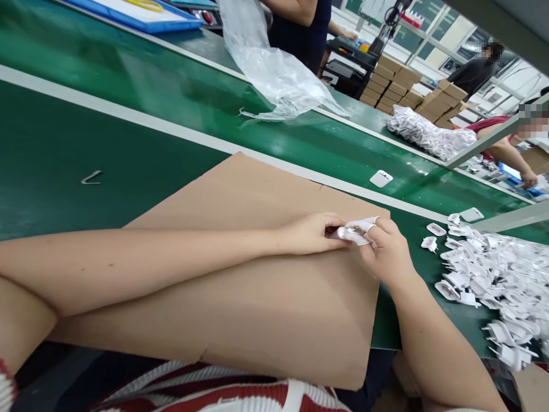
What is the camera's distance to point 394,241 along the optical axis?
0.195 m

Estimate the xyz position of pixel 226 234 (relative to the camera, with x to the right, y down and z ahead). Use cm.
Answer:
(-5.2, 4.6, 24.6)

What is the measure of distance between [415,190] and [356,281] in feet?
1.419

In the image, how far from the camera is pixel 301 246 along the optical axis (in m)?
0.250

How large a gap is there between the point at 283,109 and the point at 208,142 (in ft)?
0.988

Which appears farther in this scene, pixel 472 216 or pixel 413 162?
pixel 413 162

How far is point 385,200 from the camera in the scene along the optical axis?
0.390 meters

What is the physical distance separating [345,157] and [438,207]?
35.3cm

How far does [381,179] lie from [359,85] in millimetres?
2750

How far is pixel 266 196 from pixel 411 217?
35.7cm

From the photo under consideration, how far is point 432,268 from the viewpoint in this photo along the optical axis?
0.292 meters

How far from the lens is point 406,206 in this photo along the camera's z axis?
0.389 meters

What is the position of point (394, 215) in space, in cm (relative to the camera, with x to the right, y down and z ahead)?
(28.9, 3.2, 37.7)

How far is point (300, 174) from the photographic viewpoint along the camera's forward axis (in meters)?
0.407

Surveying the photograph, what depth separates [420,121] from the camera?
1.932 ft

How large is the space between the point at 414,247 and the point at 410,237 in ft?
0.107

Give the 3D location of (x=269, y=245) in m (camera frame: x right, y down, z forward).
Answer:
(-0.005, 0.068, 0.246)

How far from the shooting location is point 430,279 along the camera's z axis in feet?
0.915

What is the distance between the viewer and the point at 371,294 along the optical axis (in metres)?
0.255
